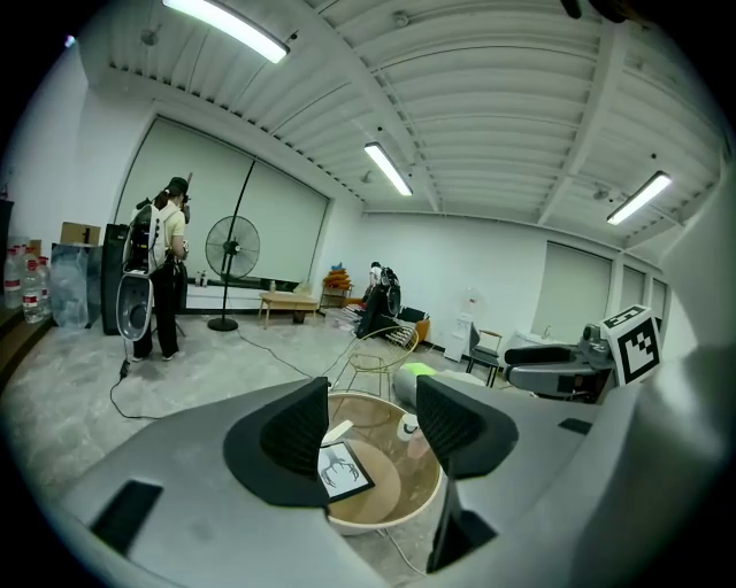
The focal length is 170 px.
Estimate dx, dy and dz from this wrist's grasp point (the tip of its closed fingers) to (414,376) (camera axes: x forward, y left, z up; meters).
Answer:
(1.251, -0.364, -0.625)

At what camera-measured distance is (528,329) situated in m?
2.285

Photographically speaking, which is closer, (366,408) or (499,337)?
(366,408)

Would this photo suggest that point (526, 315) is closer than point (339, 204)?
Yes

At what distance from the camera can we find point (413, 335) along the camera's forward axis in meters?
2.696

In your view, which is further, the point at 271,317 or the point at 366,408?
the point at 271,317

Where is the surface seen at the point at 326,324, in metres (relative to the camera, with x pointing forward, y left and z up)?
(3.111, 0.810, -0.532)

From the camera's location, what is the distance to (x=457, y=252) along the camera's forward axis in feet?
9.718

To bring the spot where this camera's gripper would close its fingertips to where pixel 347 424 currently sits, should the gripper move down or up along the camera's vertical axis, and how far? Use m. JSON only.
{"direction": "down", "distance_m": 0.561}

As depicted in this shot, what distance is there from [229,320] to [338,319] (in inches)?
66.81

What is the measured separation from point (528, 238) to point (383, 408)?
341.5cm

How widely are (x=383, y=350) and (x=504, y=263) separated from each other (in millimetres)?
2508

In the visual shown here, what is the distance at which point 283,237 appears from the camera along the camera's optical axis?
9.296ft

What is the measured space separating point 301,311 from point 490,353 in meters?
3.006

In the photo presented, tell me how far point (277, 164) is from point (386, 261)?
8.978 ft

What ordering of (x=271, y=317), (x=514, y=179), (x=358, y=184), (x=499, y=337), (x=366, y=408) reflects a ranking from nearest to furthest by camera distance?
(x=366, y=408) < (x=514, y=179) < (x=499, y=337) < (x=271, y=317) < (x=358, y=184)

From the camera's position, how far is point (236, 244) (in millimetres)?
1721

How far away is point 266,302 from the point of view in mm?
2258

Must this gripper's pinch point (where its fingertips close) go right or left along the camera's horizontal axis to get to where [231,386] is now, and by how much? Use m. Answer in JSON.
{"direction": "left", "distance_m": 1.036}

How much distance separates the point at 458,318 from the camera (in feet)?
8.800

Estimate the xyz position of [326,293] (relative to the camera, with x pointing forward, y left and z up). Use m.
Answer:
(3.759, 0.972, 0.046)

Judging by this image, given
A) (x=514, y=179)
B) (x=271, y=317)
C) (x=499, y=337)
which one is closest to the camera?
(x=514, y=179)

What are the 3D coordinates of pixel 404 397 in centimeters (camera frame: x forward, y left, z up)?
(132.1, -28.4, -86.0)

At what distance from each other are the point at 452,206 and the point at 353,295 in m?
2.854

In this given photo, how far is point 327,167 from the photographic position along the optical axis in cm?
265.4

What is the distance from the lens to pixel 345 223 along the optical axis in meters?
3.698

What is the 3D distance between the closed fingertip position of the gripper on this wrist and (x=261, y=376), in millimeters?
1603
